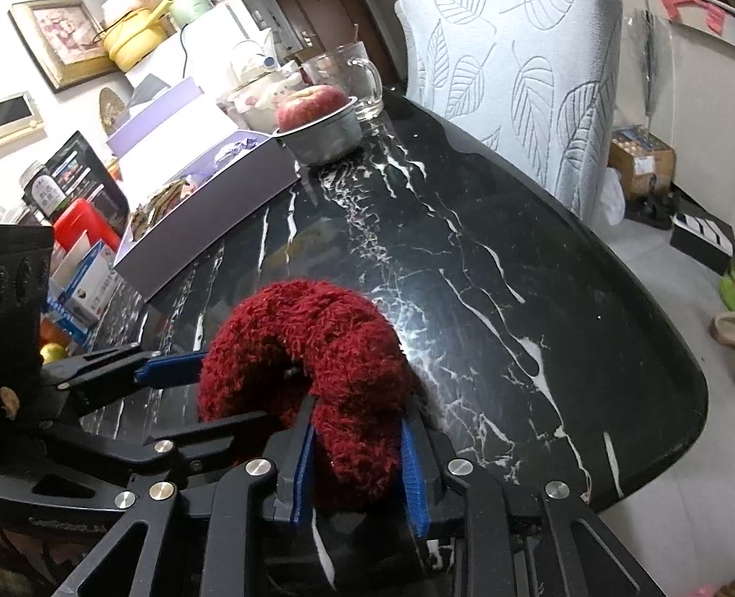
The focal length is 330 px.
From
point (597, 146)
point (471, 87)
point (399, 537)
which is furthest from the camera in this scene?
point (471, 87)

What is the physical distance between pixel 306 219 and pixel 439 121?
7.45 inches

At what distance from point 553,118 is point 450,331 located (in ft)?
0.980

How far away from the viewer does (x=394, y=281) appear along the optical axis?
18.1 centimetres

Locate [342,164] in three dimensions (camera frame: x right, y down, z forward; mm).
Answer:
(-25, -138, 316)

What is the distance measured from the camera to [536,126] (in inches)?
12.00

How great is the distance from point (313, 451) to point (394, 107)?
440 mm

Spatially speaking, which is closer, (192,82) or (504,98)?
(504,98)

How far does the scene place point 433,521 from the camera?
60 mm

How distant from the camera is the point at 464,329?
146 millimetres

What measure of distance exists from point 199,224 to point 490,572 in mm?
346

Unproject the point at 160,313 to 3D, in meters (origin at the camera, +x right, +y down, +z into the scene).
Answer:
(-0.200, 0.012, 0.270)

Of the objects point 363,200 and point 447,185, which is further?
point 363,200

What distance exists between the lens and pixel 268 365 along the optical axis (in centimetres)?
11.5

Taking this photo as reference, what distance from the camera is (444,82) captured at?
44.5 centimetres

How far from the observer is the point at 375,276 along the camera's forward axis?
19.0cm

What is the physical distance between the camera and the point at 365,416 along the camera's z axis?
0.315 ft

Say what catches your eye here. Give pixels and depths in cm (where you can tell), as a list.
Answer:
- fuzzy red scrunchie (306, 376)
- apple (314, 106): 26.9 cm
- glass mug (348, 82)
- metal bowl (327, 137): 28.9 cm
